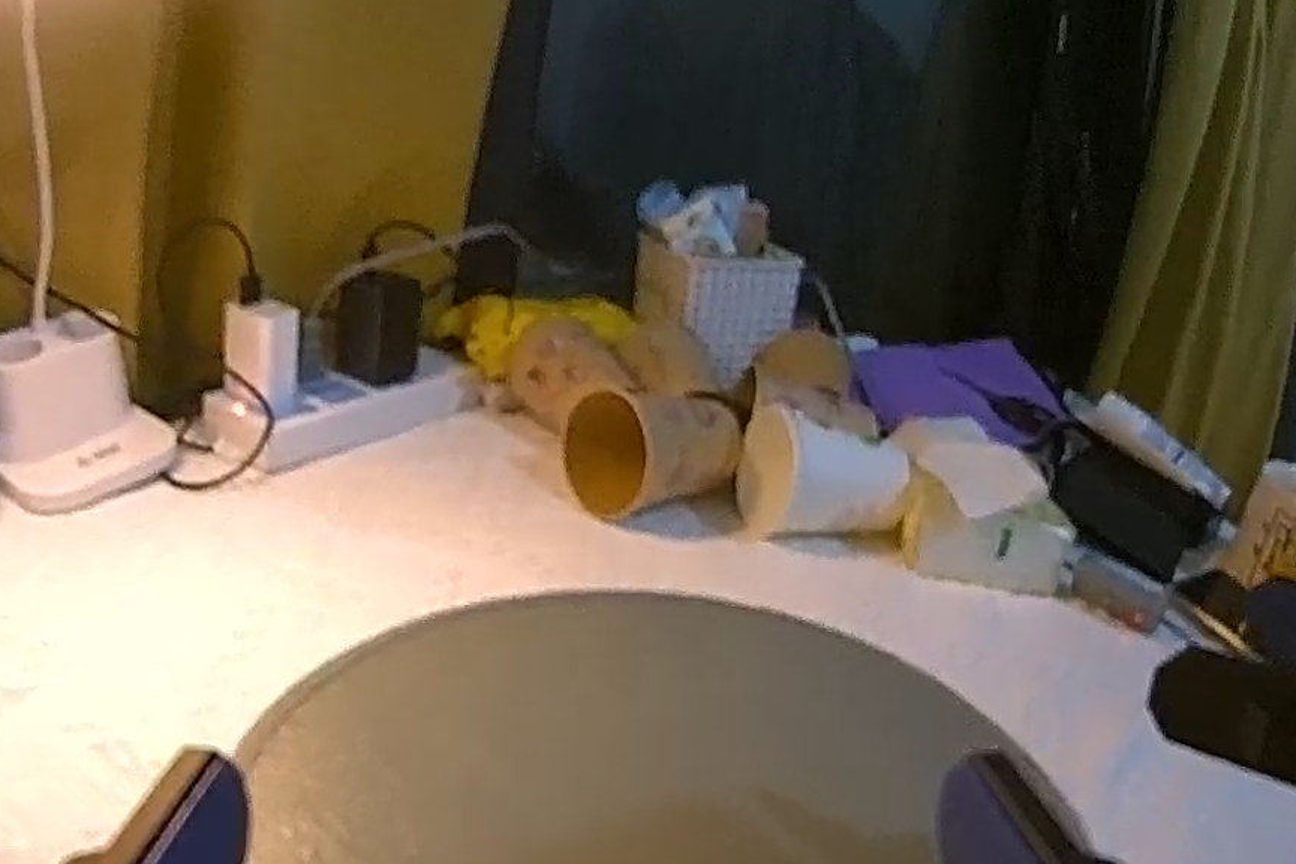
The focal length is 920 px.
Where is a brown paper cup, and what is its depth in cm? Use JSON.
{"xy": [637, 449], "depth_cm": 51.5}
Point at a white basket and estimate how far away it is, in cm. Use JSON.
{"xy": [728, 301], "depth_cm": 63.5}
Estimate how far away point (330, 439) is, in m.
0.530
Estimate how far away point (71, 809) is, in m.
0.258
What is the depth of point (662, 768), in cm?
32.5
